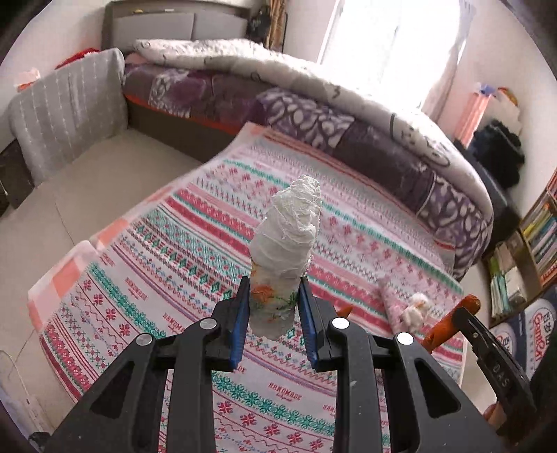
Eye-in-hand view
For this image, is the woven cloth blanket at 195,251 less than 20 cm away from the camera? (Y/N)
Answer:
N.
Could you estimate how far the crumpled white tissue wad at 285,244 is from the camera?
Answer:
9.2 cm.
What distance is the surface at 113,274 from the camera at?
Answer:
22.2 cm.
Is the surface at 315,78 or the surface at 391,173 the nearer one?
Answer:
The surface at 391,173.
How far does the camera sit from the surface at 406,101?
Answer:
175.5 cm.
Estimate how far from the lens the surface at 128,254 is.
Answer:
24.6 cm.
